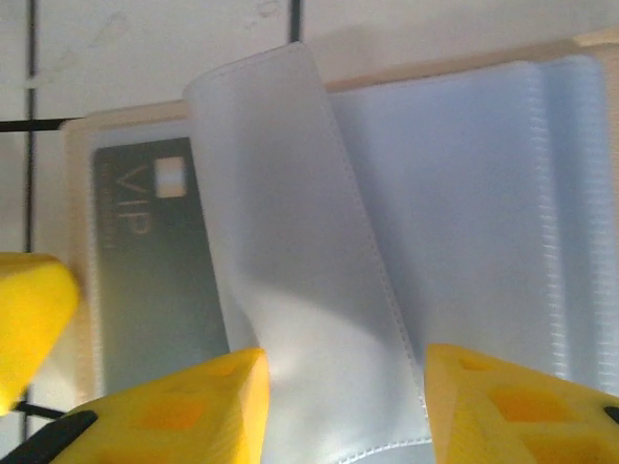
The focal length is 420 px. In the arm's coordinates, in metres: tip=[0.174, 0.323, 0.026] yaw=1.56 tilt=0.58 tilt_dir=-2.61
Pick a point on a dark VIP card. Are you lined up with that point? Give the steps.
Dark VIP card: pixel (162, 322)
Spot straight below the gripper: (349, 364)
Offset right in the picture ~ -0.057 m
Offset up in the picture ~ 0.005 m
Picture right, in the arm's axes = (cos(yaw), sin(yaw)) = (cos(1.56), sin(1.56)) = (0.011, 1.000)
Picture up, in the arm's axes = (-sin(yaw), cos(yaw)) = (-1.000, 0.011)
Move = offset right * picture right + offset up * picture up = -0.057 * (0.011, 1.000) + 0.005 * (-1.000, 0.011) = (-0.006, -0.057) m
Target = tip + move = (0.174, 0.323) + (-0.006, -0.057) = (0.168, 0.266) m
Distance to move = sqrt((-0.006)**2 + (-0.057)**2) = 0.057 m
Lined up (within 0.02 m)? 0.057 >= 0.02, so no
